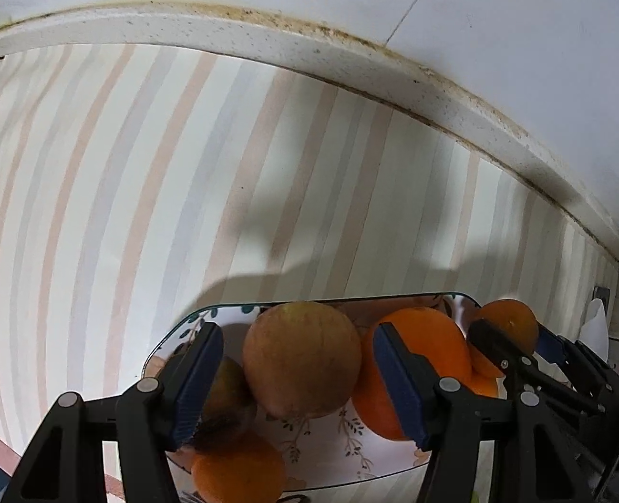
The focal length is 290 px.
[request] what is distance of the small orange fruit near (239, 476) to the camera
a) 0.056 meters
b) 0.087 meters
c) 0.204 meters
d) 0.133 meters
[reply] d
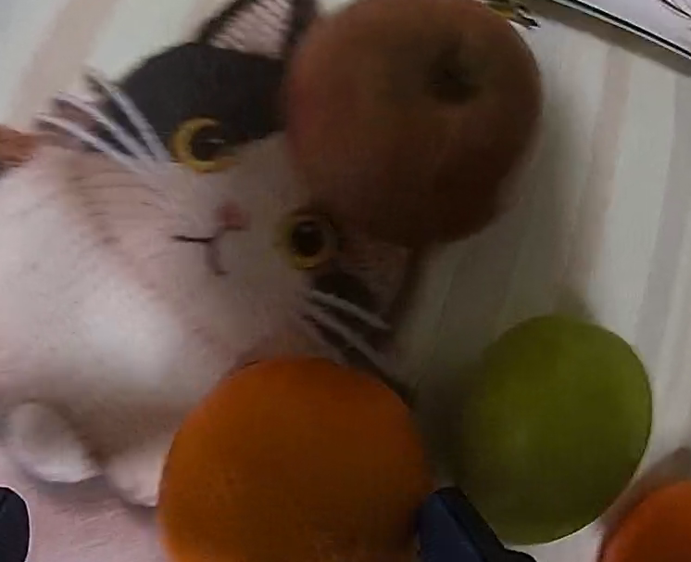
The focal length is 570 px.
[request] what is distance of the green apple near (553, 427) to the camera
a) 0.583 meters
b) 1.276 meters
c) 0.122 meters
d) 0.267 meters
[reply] c
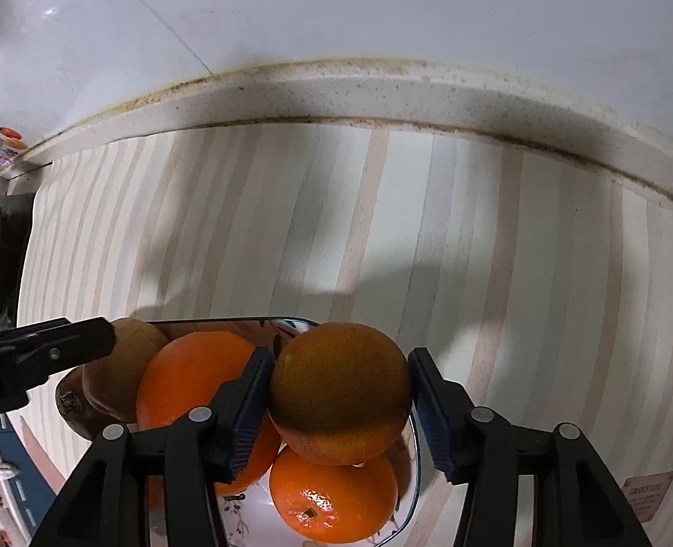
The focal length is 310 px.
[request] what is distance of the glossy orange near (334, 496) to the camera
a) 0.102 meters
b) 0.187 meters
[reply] a
